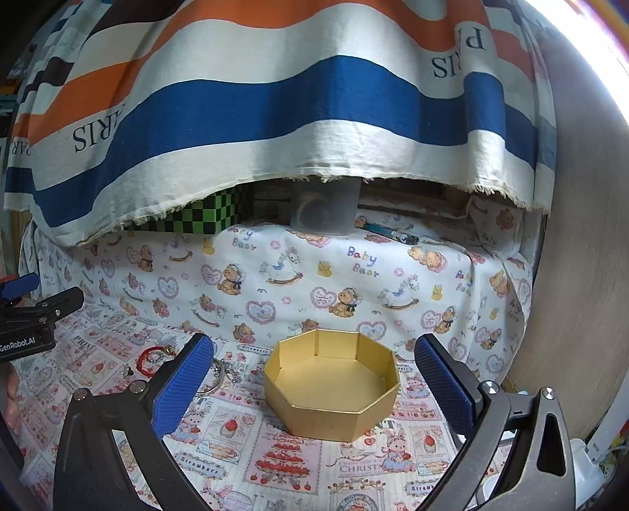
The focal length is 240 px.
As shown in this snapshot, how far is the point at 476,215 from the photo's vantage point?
317 mm

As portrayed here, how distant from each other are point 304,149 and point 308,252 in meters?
0.10

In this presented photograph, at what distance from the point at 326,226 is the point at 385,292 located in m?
0.10

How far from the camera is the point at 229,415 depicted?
0.566ft

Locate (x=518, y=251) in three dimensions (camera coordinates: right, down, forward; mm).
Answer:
(286, -19, 249)

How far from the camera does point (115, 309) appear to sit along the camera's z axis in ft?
0.96

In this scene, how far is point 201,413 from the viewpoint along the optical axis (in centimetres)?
16.7

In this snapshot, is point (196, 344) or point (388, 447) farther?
point (388, 447)

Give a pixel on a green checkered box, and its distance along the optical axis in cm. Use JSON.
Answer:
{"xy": [197, 214], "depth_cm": 22.0}

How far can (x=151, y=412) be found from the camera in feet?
0.16

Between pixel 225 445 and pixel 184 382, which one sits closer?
pixel 184 382

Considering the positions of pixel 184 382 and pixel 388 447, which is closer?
pixel 184 382

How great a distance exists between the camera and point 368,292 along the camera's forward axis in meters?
0.25

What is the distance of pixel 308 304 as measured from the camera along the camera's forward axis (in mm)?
266

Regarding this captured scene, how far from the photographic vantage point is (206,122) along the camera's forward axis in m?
0.17

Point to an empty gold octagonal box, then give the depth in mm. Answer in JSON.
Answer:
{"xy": [332, 387], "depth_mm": 220}

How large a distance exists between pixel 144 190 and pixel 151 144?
3.9 centimetres

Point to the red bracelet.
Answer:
(151, 358)

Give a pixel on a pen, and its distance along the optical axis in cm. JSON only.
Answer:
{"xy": [389, 233], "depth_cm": 27.2}

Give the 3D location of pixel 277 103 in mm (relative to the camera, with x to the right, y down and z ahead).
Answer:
(-36, -158, 196)

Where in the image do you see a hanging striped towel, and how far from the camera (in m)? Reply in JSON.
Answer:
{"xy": [275, 98], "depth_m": 0.196}

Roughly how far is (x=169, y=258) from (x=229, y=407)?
0.618ft
